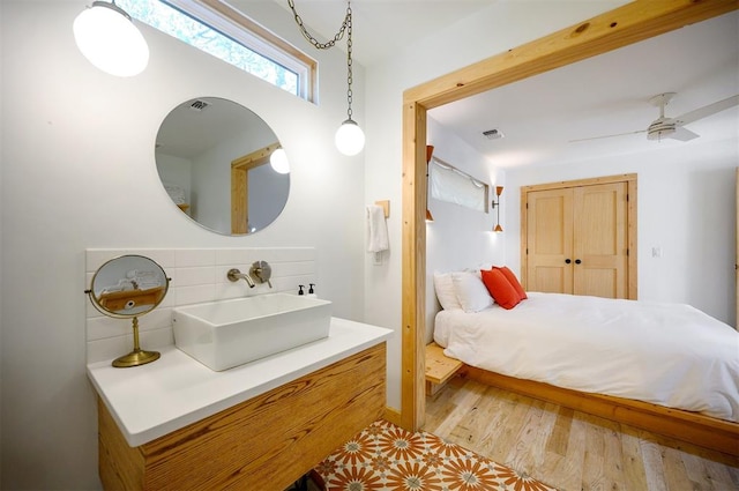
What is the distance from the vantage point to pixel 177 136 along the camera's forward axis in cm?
120

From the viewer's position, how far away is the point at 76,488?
38.1 inches

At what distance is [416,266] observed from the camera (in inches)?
70.3

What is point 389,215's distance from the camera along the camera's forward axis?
6.31ft

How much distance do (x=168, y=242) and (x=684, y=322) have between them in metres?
3.48

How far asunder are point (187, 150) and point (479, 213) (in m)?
3.45

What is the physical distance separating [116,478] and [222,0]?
1.92m

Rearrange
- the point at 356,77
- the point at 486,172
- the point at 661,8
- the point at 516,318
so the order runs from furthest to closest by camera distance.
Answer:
the point at 486,172
the point at 516,318
the point at 356,77
the point at 661,8

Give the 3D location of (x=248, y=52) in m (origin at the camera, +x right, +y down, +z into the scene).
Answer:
(-0.65, -1.04, 1.53)

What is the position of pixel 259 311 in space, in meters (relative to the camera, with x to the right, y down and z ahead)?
(-0.54, 0.32, 1.39)

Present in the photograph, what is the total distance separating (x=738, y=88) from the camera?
7.37ft

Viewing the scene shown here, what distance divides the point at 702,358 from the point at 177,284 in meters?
2.90

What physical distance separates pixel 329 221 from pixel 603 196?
14.0 ft

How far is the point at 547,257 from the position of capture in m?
4.46

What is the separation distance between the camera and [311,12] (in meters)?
1.58

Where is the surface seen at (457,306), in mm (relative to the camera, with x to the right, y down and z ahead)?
(838, 580, 2680)

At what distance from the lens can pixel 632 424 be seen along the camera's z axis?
6.41ft

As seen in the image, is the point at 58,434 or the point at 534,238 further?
the point at 534,238

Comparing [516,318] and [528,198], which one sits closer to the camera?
[516,318]

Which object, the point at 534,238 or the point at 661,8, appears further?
the point at 534,238

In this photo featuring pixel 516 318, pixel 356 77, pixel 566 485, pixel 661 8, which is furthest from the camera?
pixel 516 318

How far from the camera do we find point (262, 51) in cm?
157

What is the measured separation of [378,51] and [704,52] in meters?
2.15
